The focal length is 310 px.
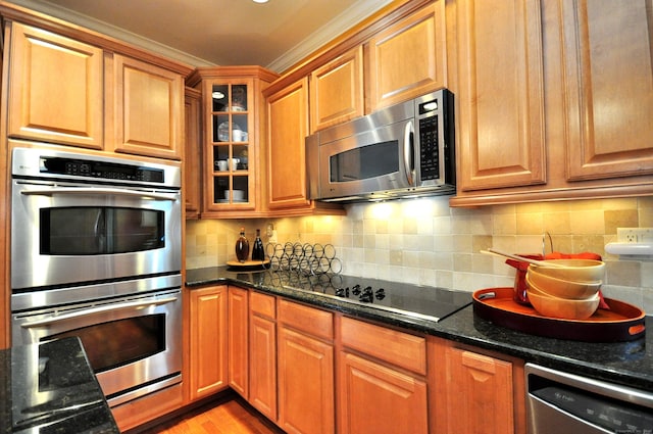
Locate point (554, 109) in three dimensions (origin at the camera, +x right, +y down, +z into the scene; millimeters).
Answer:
(841, -395, 1159)

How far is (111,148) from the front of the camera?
190 centimetres

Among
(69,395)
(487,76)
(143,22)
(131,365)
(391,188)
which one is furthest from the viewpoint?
(143,22)

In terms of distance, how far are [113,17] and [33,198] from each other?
4.82ft

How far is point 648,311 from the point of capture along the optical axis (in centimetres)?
121

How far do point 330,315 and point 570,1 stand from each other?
5.17 ft

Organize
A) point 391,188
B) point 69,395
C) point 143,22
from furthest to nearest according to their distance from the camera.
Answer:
1. point 143,22
2. point 391,188
3. point 69,395

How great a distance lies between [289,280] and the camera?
2141mm

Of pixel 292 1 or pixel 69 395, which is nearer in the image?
pixel 69 395

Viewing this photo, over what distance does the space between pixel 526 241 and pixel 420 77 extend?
36.6 inches

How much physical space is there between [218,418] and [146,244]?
1274mm

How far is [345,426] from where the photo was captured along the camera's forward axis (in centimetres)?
147

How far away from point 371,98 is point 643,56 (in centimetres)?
107

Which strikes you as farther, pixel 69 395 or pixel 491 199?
pixel 491 199

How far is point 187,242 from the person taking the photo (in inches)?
105

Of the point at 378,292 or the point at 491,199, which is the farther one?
the point at 378,292

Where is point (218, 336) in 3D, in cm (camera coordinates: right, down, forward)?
(-76, 85, 223)

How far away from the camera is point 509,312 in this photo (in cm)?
110

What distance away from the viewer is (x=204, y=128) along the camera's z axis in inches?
97.7

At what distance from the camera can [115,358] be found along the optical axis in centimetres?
186

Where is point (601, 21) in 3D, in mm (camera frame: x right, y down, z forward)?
(926, -657, 1059)

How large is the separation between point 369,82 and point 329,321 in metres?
1.31

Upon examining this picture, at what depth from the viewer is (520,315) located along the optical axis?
3.50 feet
